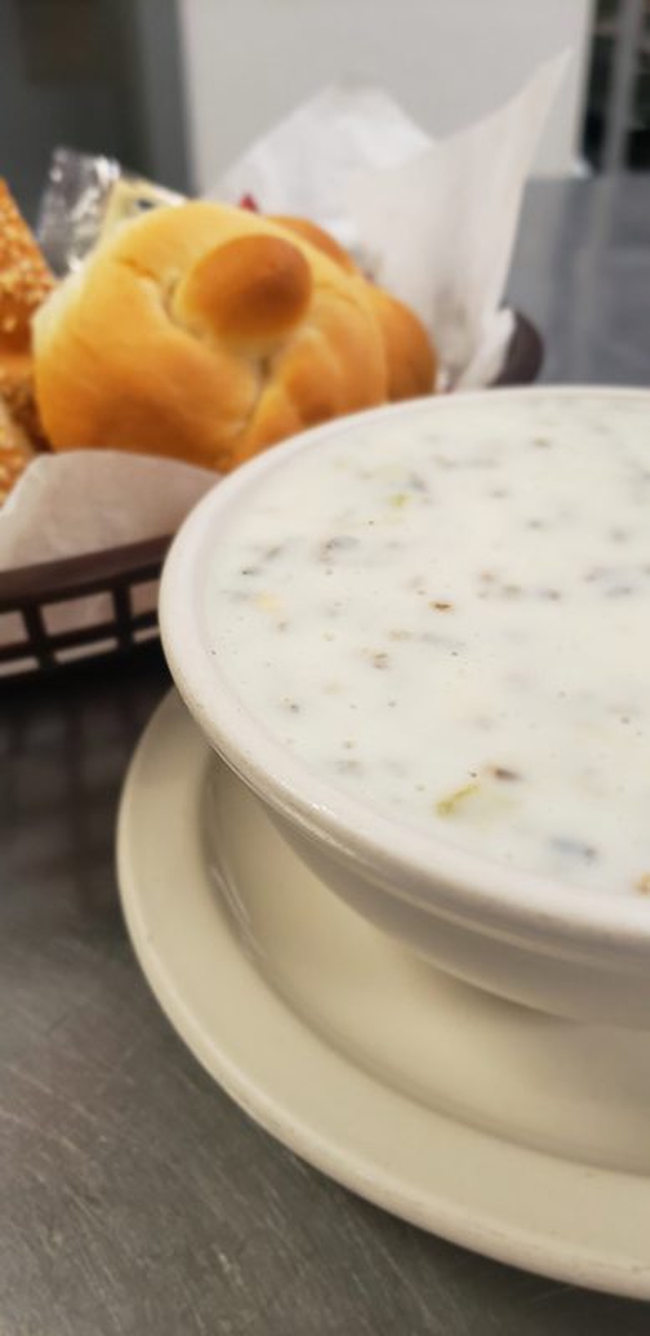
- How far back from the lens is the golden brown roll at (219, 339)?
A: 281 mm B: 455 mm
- B
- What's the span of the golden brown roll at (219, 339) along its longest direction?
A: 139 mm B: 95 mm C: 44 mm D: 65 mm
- B
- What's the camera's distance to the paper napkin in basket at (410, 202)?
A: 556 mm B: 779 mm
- A
